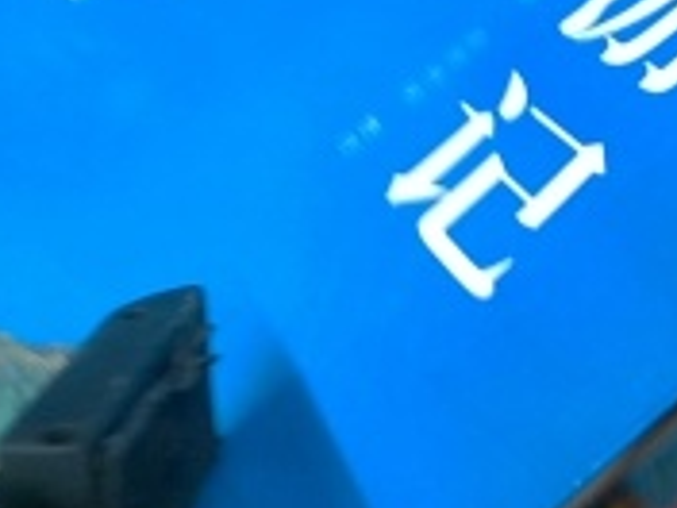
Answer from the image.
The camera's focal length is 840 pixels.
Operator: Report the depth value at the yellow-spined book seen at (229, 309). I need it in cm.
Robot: I can't tell, because I don't see any yellow-spined book.
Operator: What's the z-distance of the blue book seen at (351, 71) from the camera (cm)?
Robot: 12.2 cm
